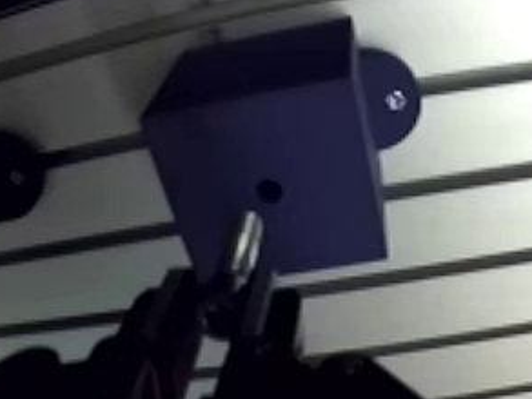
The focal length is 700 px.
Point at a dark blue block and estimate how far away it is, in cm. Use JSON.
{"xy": [255, 116], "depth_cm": 23.0}
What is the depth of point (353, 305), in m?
0.365
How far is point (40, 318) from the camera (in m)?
0.373
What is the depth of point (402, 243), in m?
0.343
